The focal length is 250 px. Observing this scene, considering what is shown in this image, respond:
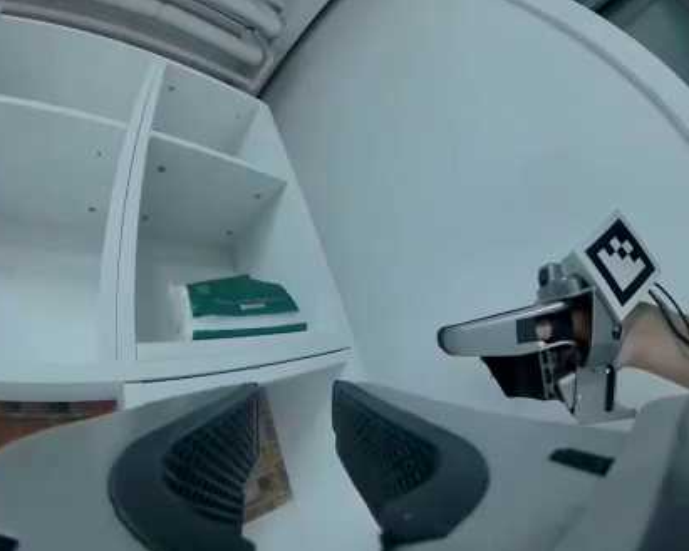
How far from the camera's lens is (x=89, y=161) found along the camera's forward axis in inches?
9.15

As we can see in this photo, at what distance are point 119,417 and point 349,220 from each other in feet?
2.541

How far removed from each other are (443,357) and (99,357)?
635 mm

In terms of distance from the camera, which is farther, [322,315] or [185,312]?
[322,315]

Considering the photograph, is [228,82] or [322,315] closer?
[322,315]

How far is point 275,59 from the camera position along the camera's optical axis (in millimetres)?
1042

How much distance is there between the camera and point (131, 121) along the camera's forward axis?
0.785ft

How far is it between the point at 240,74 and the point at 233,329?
4.219 ft

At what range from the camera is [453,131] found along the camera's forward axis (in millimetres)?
586

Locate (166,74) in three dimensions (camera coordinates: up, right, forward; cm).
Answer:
(44.8, -37.4, 37.5)

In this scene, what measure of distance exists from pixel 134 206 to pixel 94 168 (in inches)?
6.80

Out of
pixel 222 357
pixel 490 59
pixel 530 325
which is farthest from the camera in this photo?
pixel 490 59

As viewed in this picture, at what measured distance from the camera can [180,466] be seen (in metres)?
0.050

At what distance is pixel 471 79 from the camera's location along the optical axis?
0.546 m

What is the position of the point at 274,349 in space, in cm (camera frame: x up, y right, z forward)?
(-8.2, -7.5, 26.4)

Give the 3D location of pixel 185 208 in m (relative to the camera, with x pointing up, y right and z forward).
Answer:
(0.126, -0.295, 0.405)

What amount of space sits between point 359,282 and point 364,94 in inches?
25.37

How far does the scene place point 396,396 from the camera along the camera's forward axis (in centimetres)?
8.7

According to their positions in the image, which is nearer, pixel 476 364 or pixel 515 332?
pixel 515 332

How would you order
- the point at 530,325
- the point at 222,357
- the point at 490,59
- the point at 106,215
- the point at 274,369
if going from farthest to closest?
the point at 490,59
the point at 106,215
the point at 274,369
the point at 222,357
the point at 530,325

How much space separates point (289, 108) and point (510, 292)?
115.4cm

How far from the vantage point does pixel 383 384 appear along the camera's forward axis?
685 mm

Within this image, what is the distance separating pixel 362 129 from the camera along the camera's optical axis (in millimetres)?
770
